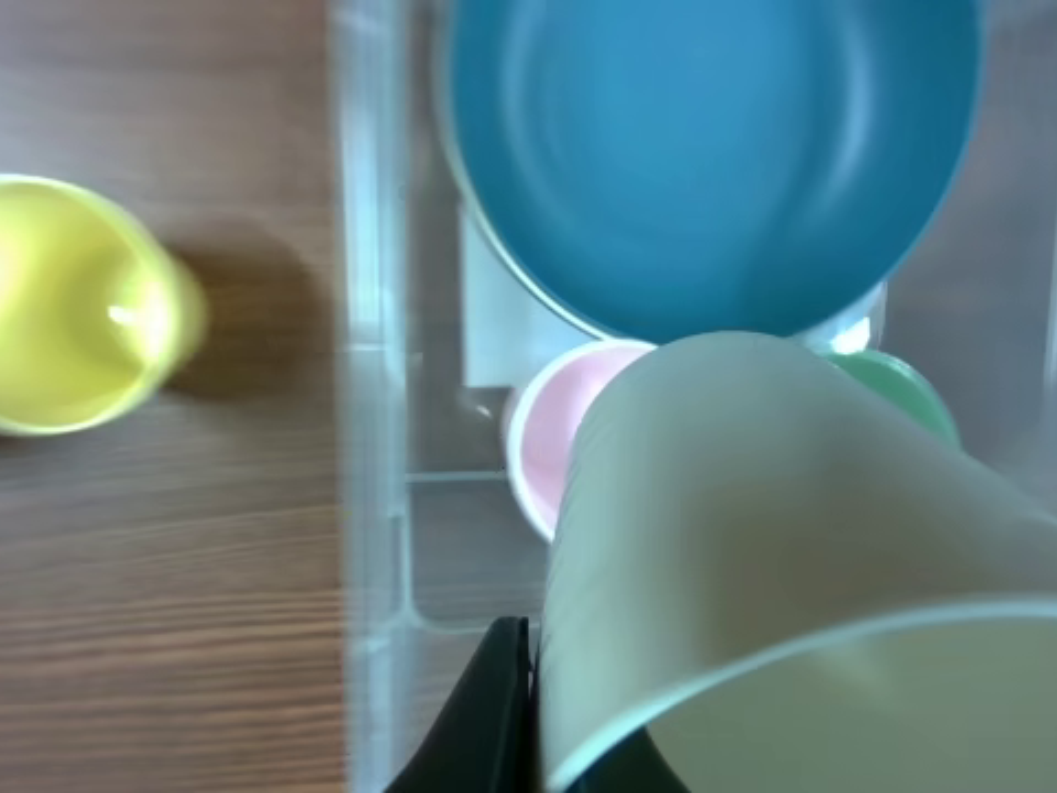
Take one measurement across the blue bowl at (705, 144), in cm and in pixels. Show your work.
Real size ≈ 19.7 cm
Edge pixels: (459, 171), (952, 171)
Size in pixels = 952 - 459 = 493 px
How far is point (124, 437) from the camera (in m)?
0.30
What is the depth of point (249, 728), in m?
0.32
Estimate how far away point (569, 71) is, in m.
0.31
